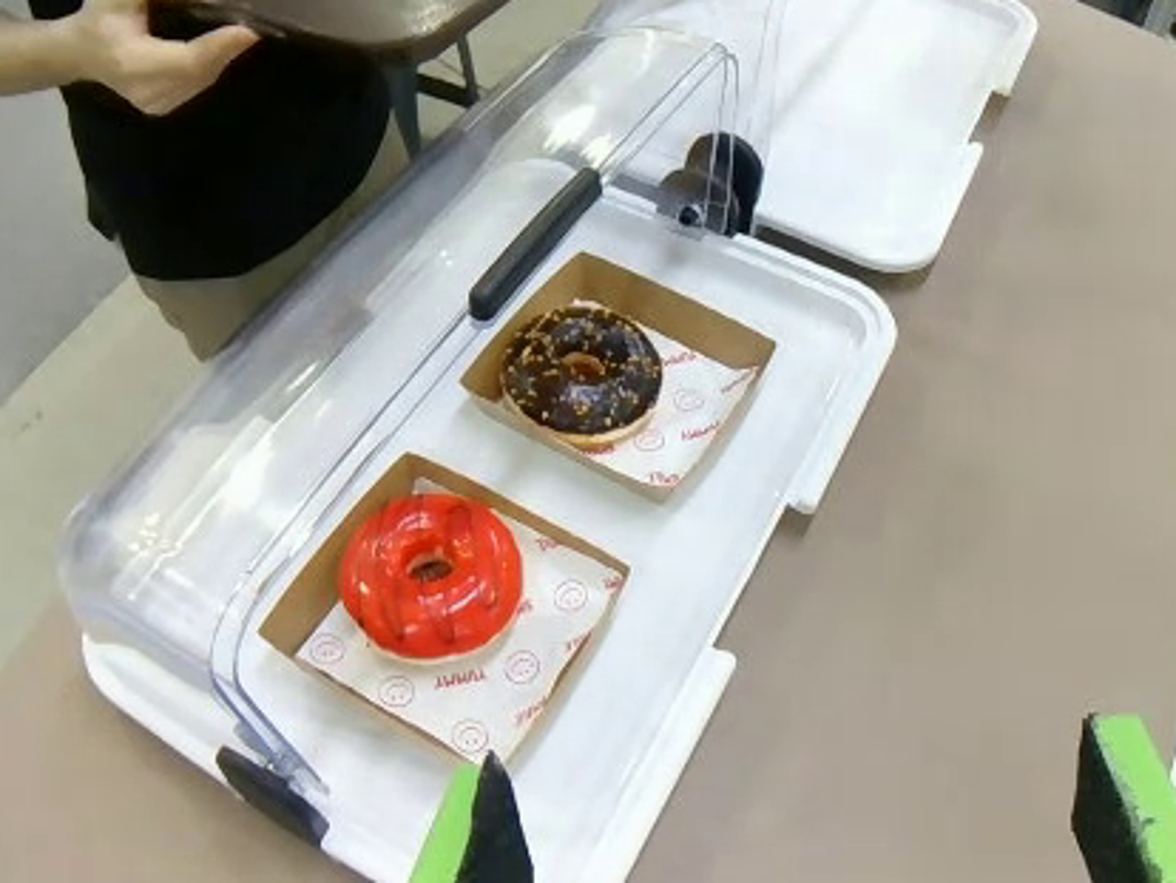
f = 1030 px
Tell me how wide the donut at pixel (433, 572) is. 0.093 m.
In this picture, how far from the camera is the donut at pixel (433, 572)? 0.504 m.
